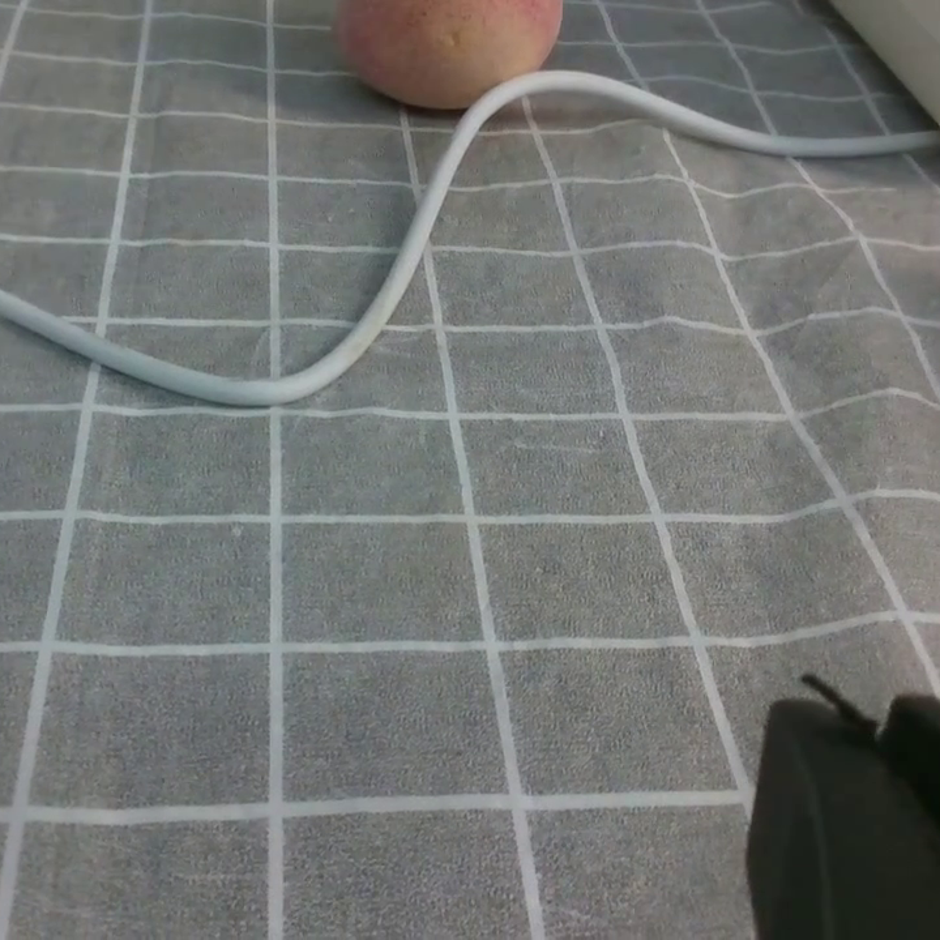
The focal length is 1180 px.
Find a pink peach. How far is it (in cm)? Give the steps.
Location: (432, 50)
Endpoints: (342, 54), (548, 54)
Span in pixels = 548 − 342 = 206 px
Real span ≈ 7.2 cm
Depth = focal length × real span ÷ span in pixels = 1180 × 7.2 ÷ 206 = 41.2 cm
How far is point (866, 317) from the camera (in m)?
0.365
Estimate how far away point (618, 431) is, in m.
0.319
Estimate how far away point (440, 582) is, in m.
0.270
